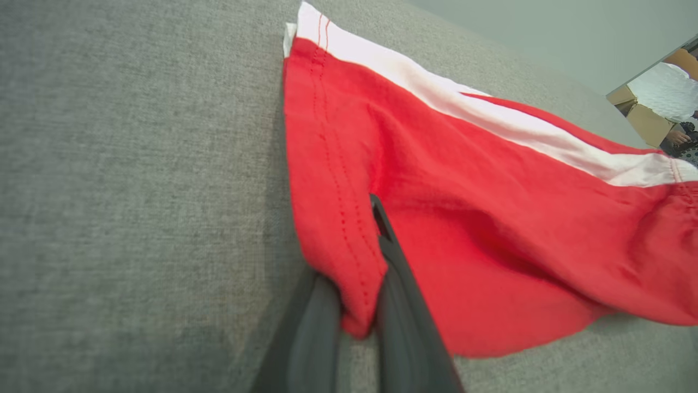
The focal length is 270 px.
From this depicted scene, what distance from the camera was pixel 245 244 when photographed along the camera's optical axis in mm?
95

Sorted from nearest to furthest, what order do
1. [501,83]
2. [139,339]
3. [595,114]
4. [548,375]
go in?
1. [139,339]
2. [548,375]
3. [501,83]
4. [595,114]

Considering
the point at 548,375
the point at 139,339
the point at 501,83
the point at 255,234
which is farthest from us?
the point at 501,83

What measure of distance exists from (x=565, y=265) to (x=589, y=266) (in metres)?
0.031

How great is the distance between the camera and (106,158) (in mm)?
88

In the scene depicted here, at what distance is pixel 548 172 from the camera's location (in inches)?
7.74

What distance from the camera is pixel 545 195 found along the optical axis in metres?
0.184

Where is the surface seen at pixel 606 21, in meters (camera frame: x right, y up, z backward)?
(0.674, 0.436, -0.643)

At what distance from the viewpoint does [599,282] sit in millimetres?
155

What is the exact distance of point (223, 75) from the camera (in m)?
0.122

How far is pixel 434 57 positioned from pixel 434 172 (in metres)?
0.126

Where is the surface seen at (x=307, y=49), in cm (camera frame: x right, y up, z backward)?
(-2.3, 7.8, -14.8)

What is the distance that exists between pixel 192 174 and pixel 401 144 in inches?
3.79

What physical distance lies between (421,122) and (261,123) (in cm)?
9.1

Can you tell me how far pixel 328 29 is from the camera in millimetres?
163

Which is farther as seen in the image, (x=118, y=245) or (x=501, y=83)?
(x=501, y=83)

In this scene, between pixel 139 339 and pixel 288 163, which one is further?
pixel 288 163

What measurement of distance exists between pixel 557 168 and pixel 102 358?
274 mm

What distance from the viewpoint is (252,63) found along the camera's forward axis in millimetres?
132

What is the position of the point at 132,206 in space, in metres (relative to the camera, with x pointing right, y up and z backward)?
(-0.071, -0.006, -0.085)

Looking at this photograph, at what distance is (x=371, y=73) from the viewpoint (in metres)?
0.155

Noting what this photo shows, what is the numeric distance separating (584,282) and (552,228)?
0.035m

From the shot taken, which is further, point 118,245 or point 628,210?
point 628,210
